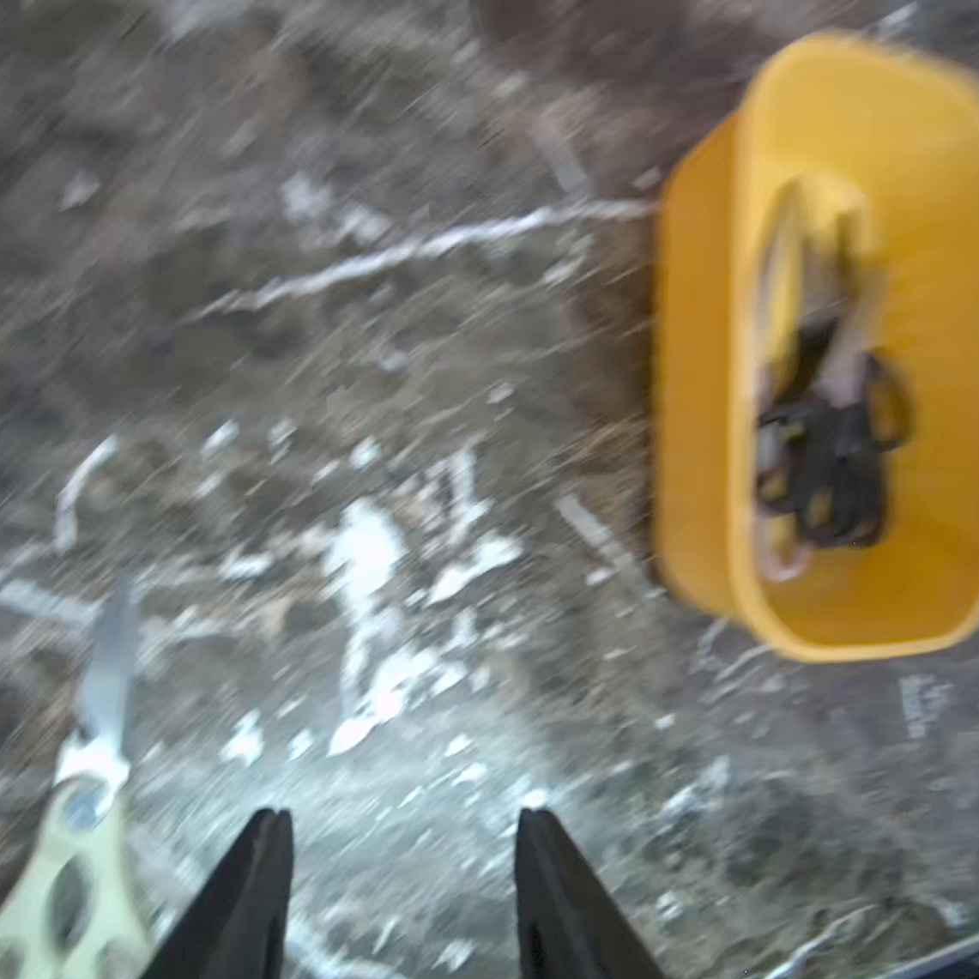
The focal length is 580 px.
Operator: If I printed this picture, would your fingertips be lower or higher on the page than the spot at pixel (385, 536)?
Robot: Lower.
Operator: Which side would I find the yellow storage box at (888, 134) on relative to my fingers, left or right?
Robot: Right.
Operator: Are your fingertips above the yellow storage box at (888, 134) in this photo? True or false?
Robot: False.
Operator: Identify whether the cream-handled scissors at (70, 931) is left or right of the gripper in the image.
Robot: Left.
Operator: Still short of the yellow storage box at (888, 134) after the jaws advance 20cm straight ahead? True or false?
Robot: True.
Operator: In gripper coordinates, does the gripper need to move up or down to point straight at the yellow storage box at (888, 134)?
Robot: Up.
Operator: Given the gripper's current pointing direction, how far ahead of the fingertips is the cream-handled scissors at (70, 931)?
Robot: Roughly 67mm.
